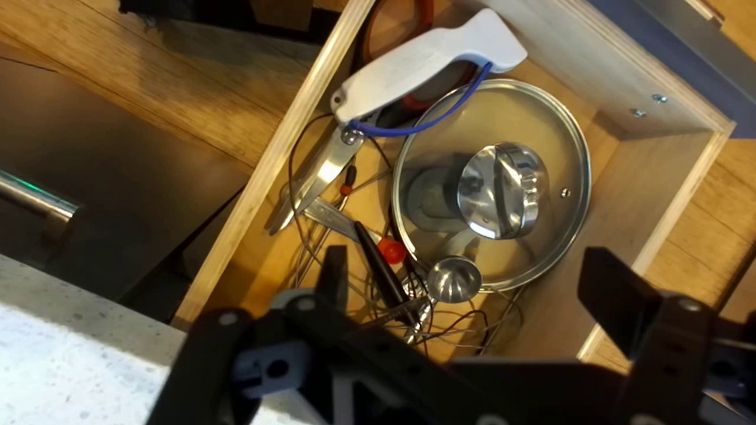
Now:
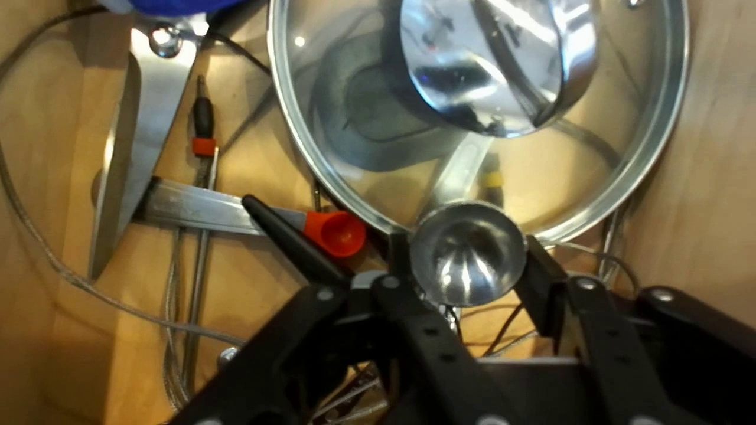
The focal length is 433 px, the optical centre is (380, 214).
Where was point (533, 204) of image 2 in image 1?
[486, 268]
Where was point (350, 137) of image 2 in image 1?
[417, 210]
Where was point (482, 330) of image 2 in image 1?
[442, 321]
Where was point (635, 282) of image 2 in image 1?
[522, 321]
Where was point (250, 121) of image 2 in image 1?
[369, 181]
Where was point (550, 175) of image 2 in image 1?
[500, 257]
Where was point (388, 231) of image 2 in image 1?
[417, 259]
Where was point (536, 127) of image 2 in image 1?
[502, 238]
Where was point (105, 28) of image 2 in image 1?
[319, 116]
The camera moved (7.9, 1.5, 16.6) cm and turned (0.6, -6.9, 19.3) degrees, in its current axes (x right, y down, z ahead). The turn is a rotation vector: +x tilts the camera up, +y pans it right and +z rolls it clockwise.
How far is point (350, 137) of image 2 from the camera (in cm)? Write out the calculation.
In image 1: (417, 210)
Lens distortion: small
Without the rotation = (417, 210) rotated by (-0.6, 6.9, -19.3) degrees = (467, 193)
Shift in x = 467 − 350 = 117 px
Pixels from centre = 467 − 380 = 87 px
Depth = (focal length × move right − pixels from centre × move ahead) ÷ shift = (433 × 7.9 − 87 × 16.6) ÷ 117 = (3420.7 − 1444.2) ÷ 117 = 1976.5 ÷ 117 = 16.9 cm
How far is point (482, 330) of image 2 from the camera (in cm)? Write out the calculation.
In image 1: (442, 321)
Lens distortion: small
Without the rotation = (442, 321) rotated by (-0.6, 6.9, -19.3) degrees = (530, 293)
Shift in x = 530 − 482 = 48 px
Pixels from centre = 530 − 380 = 150 px
Depth = (focal length × move right − pixels from centre × move ahead) ÷ shift = (433 × 7.9 − 150 × 16.6) ÷ 48 = (3420.7 − 2490) ÷ 48 = 930.7 ÷ 48 = 19.4 cm
